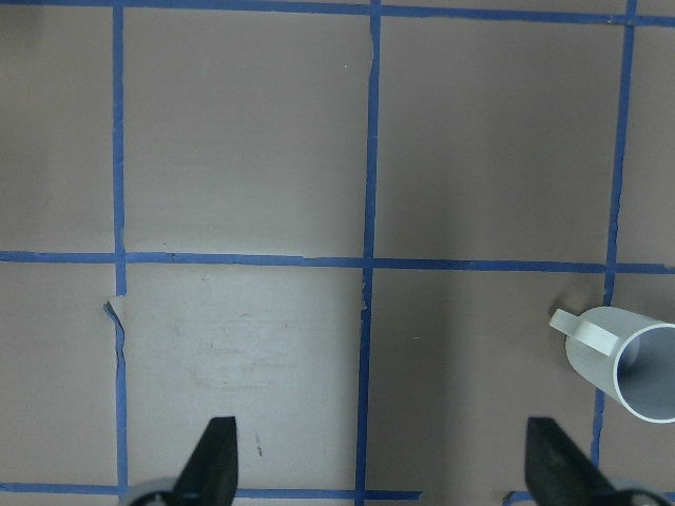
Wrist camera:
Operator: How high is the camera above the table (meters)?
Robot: 0.478 m
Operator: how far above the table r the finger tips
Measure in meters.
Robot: 0.323 m
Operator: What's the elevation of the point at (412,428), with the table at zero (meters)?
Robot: 0.000 m
